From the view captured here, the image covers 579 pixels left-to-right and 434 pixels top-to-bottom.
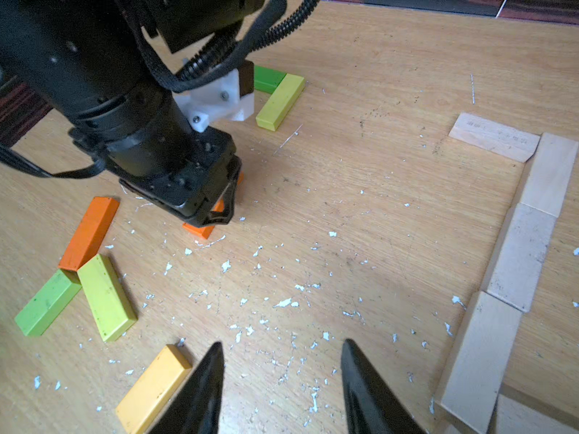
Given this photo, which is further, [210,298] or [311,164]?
[311,164]

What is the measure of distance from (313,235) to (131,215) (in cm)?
23.2

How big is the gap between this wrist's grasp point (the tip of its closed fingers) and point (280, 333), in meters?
0.137

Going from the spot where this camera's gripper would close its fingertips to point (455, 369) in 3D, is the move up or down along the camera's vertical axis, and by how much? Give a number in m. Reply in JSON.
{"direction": "down", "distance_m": 0.056}

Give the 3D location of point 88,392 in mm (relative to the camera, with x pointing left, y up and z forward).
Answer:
(191, -155, 220)

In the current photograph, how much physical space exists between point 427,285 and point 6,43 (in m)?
0.302

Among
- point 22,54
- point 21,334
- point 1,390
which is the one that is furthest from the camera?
point 21,334

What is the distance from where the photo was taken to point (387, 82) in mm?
342

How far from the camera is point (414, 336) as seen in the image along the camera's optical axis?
21.2 centimetres

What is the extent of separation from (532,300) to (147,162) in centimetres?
30.3

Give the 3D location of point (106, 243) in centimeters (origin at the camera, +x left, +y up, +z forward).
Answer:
(22.6, -3.1, 28.5)

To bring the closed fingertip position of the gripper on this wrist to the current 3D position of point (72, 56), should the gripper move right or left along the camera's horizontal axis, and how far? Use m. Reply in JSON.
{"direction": "left", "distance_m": 0.091}

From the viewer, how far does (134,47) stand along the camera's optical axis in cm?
11.6

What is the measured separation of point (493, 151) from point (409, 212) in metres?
0.117

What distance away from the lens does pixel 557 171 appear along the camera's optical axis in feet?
0.808

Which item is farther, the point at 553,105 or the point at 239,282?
the point at 553,105

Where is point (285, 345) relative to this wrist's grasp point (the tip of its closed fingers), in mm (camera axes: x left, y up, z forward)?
(0, -58, 123)

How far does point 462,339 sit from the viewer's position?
198 millimetres

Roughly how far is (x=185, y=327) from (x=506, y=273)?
28.8 centimetres

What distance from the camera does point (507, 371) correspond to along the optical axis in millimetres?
196

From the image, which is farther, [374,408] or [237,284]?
[237,284]

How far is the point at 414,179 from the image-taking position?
0.900 feet

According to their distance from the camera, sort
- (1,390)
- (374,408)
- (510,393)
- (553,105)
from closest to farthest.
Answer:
(374,408), (510,393), (1,390), (553,105)

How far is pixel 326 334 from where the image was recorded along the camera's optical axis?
0.718 ft

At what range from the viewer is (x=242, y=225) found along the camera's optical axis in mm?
274

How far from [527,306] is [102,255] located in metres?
0.406

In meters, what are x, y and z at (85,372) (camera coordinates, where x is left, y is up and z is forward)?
(0.201, -0.142, 0.227)
